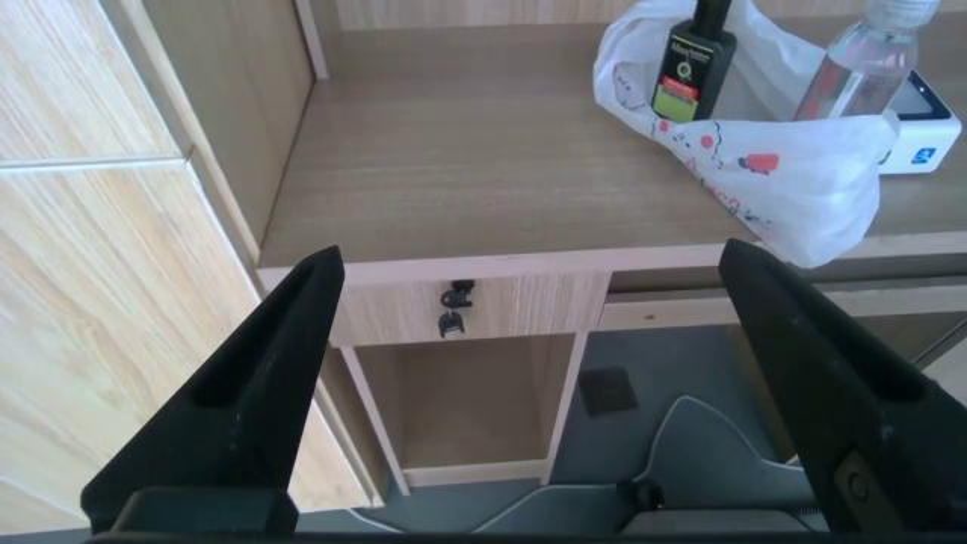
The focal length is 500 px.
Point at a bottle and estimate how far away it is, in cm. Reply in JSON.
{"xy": [871, 55], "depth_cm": 34.9}
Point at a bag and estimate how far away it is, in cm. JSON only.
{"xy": [787, 173], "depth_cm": 39.4}
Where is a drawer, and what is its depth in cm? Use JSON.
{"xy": [546, 302], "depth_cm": 51.2}
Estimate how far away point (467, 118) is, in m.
0.57
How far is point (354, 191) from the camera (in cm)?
48.4
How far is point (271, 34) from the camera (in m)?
0.48
